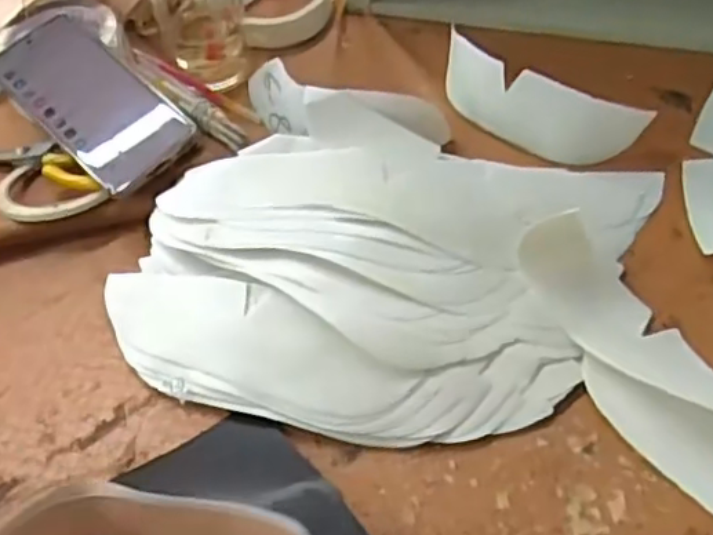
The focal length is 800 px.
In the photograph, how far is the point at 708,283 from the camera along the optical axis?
48.9 cm

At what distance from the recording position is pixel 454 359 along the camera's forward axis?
1.464 feet

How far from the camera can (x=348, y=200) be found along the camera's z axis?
0.48m

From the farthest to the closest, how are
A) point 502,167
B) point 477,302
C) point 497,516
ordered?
point 502,167 → point 477,302 → point 497,516

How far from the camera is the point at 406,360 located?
0.44 meters

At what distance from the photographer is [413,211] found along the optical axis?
48.7 centimetres

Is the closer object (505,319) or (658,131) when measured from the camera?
(505,319)

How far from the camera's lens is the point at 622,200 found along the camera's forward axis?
0.53m

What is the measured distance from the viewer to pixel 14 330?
505 mm

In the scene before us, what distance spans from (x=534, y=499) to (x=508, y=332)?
0.09 m

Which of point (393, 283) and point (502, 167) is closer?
point (393, 283)

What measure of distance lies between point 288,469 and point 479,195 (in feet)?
0.68

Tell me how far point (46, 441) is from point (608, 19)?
51.8cm

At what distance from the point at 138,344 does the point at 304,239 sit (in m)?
0.12

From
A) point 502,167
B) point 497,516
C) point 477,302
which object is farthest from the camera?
point 502,167

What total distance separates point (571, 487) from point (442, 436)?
70 mm

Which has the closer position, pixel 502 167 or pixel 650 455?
pixel 650 455

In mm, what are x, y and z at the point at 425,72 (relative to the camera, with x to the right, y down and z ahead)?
(53, -152, 624)

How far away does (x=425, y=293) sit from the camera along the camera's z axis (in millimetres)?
454

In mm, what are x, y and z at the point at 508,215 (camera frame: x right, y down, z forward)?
(94, -32, 503)

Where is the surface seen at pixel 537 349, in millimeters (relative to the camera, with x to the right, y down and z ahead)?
(101, 46, 458)

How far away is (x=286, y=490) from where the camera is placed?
16.31 inches

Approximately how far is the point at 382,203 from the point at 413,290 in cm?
6.2
